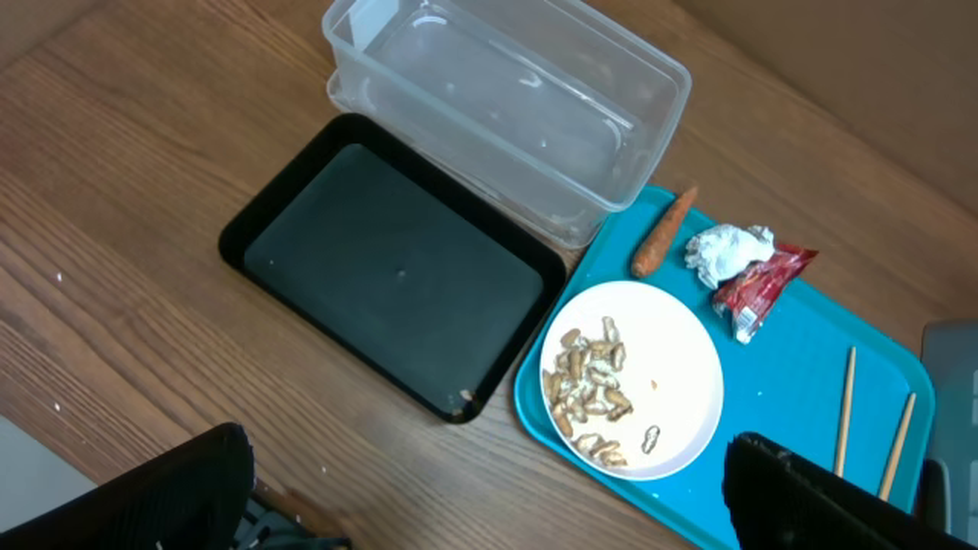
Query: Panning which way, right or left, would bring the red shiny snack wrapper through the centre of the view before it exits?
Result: Right
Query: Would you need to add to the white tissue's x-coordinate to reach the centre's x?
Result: No
